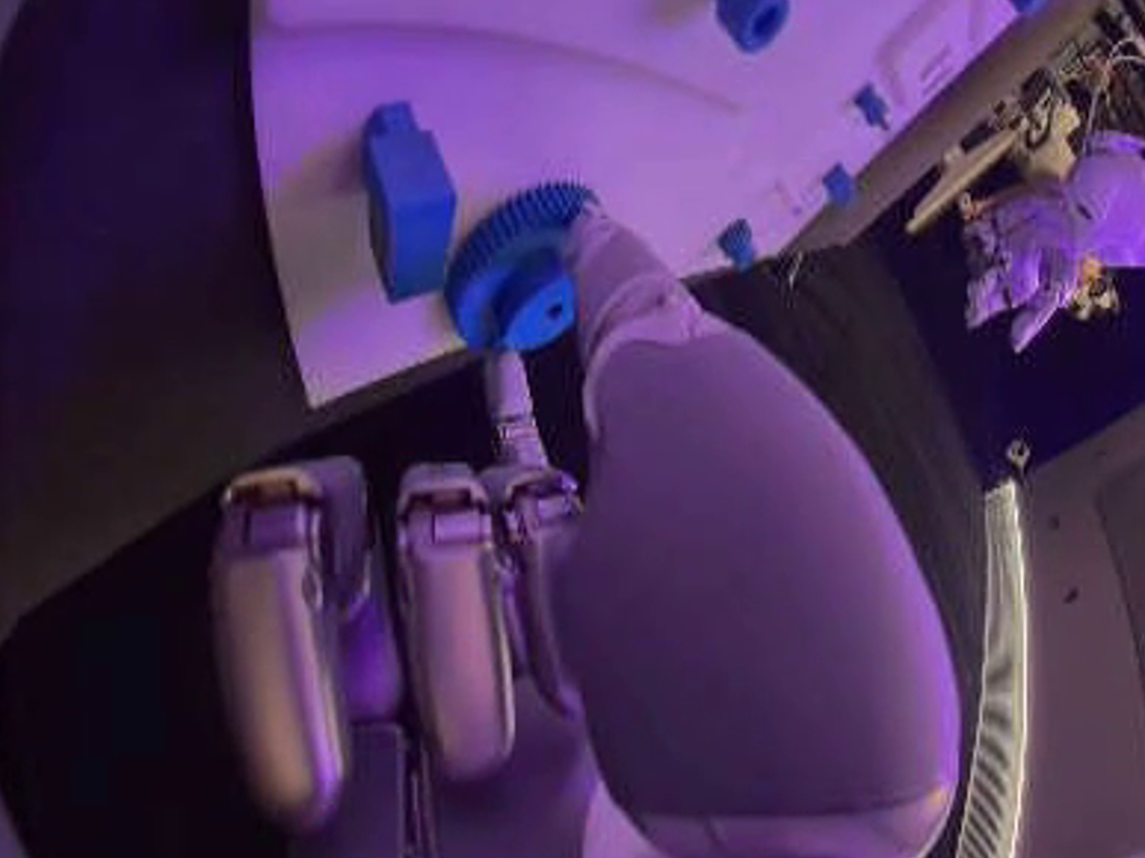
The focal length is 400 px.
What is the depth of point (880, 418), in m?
1.251
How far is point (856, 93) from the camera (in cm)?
16.4
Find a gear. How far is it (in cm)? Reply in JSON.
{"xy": [516, 261], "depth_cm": 11.5}
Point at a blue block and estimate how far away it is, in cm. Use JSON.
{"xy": [409, 199], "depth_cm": 5.7}
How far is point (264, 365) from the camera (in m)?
0.093
